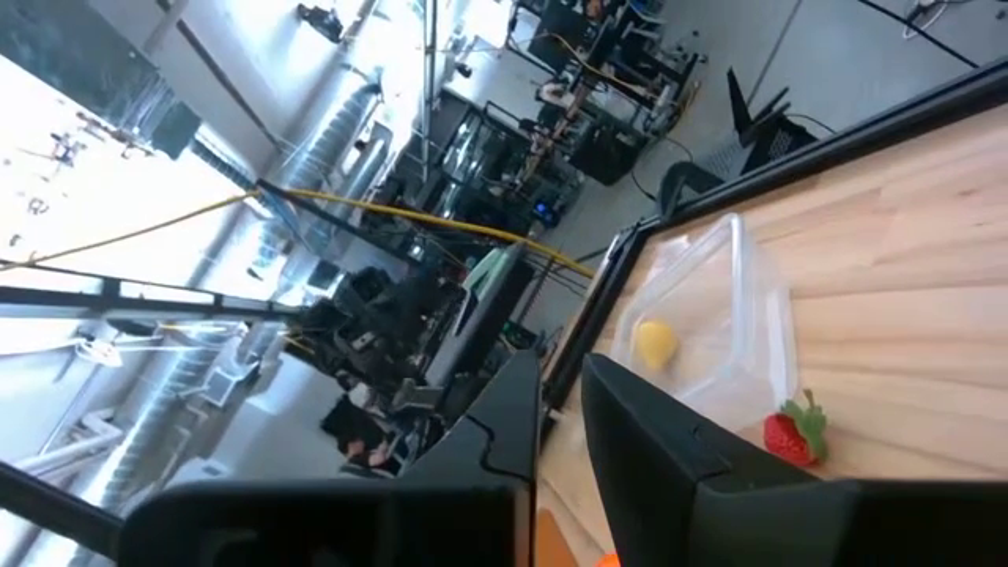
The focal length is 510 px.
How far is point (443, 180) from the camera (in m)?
4.585
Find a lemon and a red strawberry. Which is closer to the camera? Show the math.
Lemon: pixel (655, 340), depth ≈ 51.6 cm
Red strawberry: pixel (796, 426), depth ≈ 30.2 cm
Depths: 30.2 < 51.6
Closer: red strawberry
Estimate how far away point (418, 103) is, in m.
4.521
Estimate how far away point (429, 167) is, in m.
4.561
